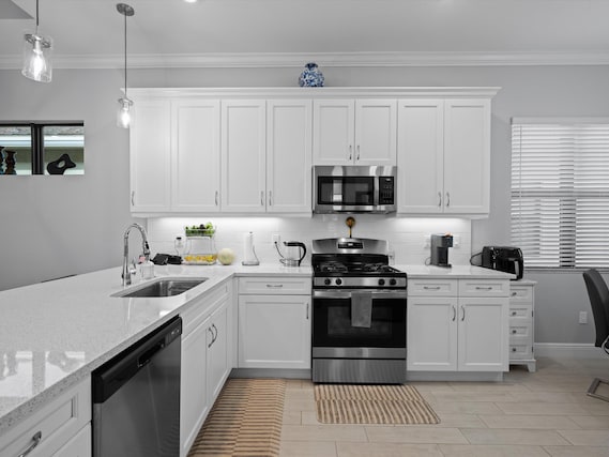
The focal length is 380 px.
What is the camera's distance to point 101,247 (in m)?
3.82

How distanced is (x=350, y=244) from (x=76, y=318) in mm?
2606

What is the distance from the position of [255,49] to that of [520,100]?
2.65 metres

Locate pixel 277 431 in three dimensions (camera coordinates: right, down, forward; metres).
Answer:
(-0.17, 1.29, 2.45)

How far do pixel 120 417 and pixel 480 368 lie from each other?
9.47 ft

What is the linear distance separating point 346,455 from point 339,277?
1.29 meters

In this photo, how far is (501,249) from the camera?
3.58 meters

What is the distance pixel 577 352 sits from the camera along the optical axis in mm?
3834

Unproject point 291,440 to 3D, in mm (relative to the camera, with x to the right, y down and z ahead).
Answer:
(-79, 1300, 2361)

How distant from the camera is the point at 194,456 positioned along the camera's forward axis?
2.18m

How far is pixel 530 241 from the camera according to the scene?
3.85 meters

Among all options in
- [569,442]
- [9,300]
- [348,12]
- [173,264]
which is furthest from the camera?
[173,264]

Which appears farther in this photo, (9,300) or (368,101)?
(368,101)

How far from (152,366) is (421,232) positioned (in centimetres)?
292

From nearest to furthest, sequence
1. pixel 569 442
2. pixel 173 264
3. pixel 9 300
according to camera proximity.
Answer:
1. pixel 9 300
2. pixel 569 442
3. pixel 173 264

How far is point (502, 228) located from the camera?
12.6 ft

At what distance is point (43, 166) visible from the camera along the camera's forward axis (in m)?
3.91

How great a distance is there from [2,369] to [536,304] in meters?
4.23

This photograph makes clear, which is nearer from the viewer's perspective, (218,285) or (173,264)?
(218,285)

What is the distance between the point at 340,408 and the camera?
9.05 feet

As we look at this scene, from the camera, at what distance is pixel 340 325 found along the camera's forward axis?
3.16m

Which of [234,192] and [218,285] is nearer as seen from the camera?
[218,285]

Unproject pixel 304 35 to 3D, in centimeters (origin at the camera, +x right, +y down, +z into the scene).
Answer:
(0, -170, 340)
